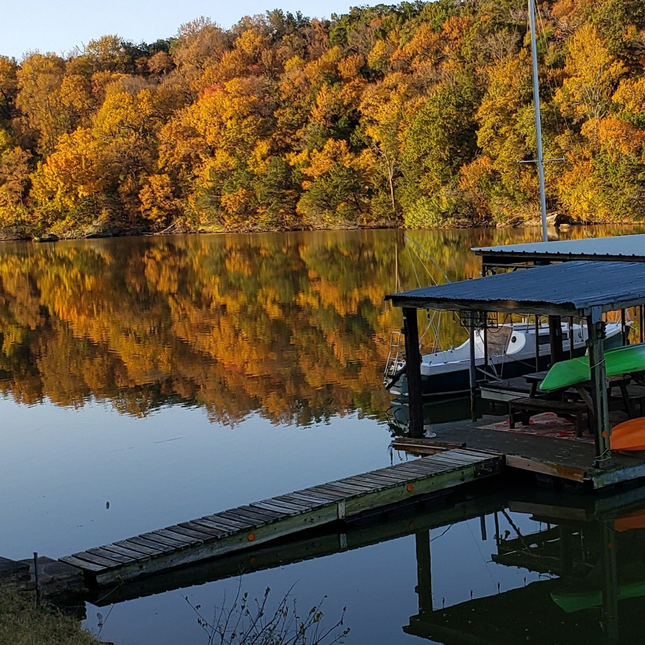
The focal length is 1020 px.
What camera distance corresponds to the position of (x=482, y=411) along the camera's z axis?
1711 centimetres

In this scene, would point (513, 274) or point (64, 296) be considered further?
point (64, 296)

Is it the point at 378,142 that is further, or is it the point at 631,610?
the point at 378,142

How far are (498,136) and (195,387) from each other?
149 ft

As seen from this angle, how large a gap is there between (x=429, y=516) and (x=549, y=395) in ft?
10.9

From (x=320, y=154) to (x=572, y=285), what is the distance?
212 ft

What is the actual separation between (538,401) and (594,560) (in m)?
3.48

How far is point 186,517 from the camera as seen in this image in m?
12.5

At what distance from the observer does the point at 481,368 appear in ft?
60.7

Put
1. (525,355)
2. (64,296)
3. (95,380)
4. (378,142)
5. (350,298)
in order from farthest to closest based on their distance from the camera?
(378,142)
(64,296)
(350,298)
(95,380)
(525,355)

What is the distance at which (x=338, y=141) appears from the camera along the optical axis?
75.8 metres

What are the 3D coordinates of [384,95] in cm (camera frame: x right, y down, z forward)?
(447, -1634, 7338)

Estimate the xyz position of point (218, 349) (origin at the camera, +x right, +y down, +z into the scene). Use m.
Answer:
(-2.68, 0.69, 26.31)

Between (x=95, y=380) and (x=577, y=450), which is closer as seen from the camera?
(x=577, y=450)

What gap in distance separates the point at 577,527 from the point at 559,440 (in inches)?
82.2

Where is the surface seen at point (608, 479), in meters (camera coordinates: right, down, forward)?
(3.35, 1.84, 11.92)

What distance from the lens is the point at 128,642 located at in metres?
8.90

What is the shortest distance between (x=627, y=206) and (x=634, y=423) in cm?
4446

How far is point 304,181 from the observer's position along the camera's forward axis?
256 ft

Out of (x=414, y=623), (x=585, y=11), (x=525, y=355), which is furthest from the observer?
(x=585, y=11)

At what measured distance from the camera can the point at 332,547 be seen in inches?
438

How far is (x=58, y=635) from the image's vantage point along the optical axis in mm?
8148

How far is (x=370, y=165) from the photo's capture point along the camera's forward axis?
242 feet
